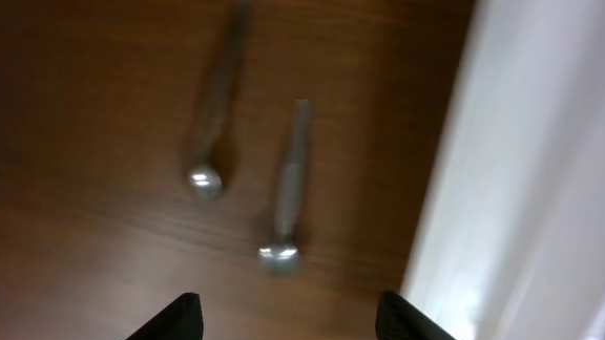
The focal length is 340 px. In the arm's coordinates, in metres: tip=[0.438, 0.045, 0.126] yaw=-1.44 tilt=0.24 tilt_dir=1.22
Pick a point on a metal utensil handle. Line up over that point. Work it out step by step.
Metal utensil handle: pixel (292, 179)
Where the gripper would land: (334, 173)
Gap right in the picture ≈ -0.027 m
Gap up in the picture ≈ -0.007 m
Picture right, in the arm's axes = (cos(yaw), sin(yaw)) = (cos(-1.44), sin(-1.44)) = (0.130, -0.991)
Picture up, in the arm's axes = (-sin(yaw), cos(yaw)) = (0.991, 0.130)
Move = gap right · picture right + gap up · picture up = -0.027 · (0.130, -0.991) + (-0.007) · (0.991, 0.130) = (-0.010, 0.026) m
Goal = tip + move = (0.438, 0.045) + (-0.010, 0.026) = (0.428, 0.071) m
Length of the move = √((-0.010)² + 0.026²) = 0.028 m
Lined up already (within 0.02 m)? 0.028 ≥ 0.02, so no
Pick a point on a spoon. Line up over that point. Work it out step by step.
Spoon: pixel (205, 182)
Where the gripper would land: (334, 173)
Gap right in the picture ≈ -0.089 m
Gap up in the picture ≈ -0.012 m
Picture right, in the arm's axes = (cos(yaw), sin(yaw)) = (cos(-1.44), sin(-1.44)) = (0.130, -0.991)
Picture up, in the arm's axes = (-sin(yaw), cos(yaw)) = (0.991, 0.130)
Move = gap right · picture right + gap up · picture up = -0.089 · (0.130, -0.991) + (-0.012) · (0.991, 0.130) = (-0.023, 0.087) m
Goal = tip + move = (0.438, 0.045) + (-0.023, 0.087) = (0.415, 0.132) m
Length of the move = √((-0.023)² + 0.087²) = 0.090 m
Lined up already (within 0.02 m)? 0.090 ≥ 0.02, so no
